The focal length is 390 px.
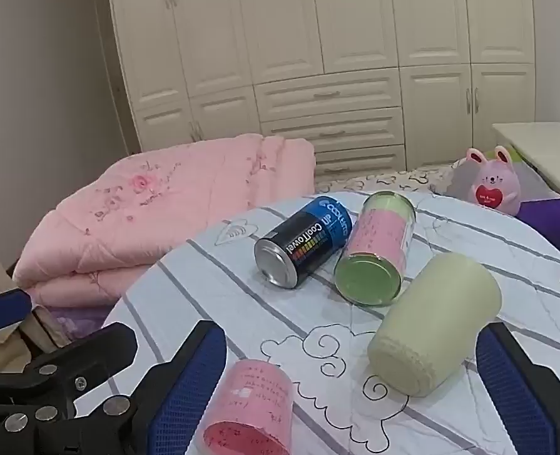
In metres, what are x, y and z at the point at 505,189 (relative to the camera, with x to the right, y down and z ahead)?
(0.428, -0.075, 0.648)

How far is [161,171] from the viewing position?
4.727 ft

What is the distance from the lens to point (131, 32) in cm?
193.9

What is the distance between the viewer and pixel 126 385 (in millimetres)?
332

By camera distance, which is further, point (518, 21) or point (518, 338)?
point (518, 21)

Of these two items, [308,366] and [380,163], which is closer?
[308,366]

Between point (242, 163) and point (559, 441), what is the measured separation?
1376 mm

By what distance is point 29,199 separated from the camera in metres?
2.358

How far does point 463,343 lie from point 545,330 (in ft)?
0.340

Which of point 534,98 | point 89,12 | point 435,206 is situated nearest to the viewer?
point 435,206

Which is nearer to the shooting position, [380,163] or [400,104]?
[400,104]

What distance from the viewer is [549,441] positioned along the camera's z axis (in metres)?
0.057

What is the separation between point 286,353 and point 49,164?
9.602 feet

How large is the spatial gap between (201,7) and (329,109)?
3.017 ft

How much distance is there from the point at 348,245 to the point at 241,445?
21.5cm

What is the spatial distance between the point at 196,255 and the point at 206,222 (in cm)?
51.5

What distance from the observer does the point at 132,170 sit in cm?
148.7

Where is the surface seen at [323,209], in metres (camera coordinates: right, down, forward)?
(0.050, -0.021, 0.446)

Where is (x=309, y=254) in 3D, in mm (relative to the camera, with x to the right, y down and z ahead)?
(31, 29, 413)

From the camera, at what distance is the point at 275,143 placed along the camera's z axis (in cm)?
165.2

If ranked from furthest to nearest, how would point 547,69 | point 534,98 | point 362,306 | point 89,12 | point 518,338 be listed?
1. point 89,12
2. point 534,98
3. point 547,69
4. point 362,306
5. point 518,338

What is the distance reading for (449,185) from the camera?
1.314 meters

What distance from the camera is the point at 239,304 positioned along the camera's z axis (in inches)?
16.39
